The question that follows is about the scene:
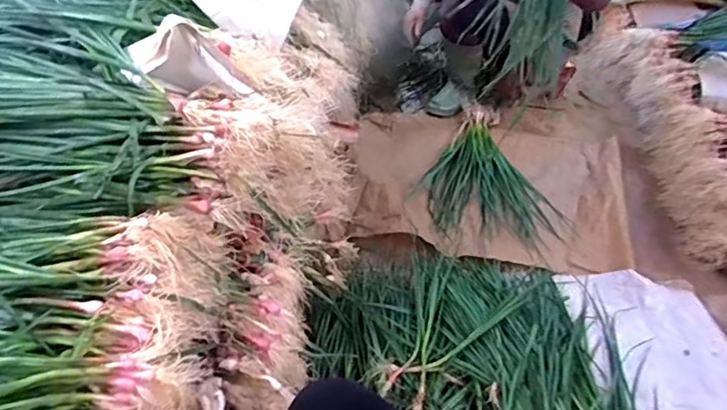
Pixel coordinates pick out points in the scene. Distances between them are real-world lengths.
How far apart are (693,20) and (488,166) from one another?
1.044m

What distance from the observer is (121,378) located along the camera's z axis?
553mm

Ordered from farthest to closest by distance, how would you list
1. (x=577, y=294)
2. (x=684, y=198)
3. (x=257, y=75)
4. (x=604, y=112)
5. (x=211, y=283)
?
(x=604, y=112) → (x=684, y=198) → (x=577, y=294) → (x=257, y=75) → (x=211, y=283)

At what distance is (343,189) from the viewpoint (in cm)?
101.8

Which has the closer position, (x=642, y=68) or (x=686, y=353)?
(x=686, y=353)

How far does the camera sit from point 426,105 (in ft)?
6.098

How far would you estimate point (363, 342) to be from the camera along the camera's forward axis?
1.034 m

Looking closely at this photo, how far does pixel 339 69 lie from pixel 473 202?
23.61 inches

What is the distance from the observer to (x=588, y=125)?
1858 millimetres

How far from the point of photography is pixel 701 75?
1667 mm

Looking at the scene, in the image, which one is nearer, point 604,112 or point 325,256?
point 325,256

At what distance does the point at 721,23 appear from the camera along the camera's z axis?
193.8 cm

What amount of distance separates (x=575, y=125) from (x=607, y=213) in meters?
0.476

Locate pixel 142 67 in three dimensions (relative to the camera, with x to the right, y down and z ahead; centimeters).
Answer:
(-30.7, -19.0, 74.1)

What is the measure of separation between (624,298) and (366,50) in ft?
2.826

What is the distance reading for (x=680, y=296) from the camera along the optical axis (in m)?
1.240

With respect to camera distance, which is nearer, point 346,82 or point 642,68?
point 346,82

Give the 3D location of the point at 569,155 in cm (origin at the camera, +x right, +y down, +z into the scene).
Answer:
(63.8, -15.2, 169.3)

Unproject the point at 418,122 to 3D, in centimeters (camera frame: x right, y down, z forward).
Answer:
(17.5, -26.4, 174.2)

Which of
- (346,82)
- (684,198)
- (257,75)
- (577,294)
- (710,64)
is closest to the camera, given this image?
(257,75)

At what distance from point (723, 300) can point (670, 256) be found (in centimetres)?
15.6

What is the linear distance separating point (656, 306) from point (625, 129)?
844 mm

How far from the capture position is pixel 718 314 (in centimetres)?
121.5
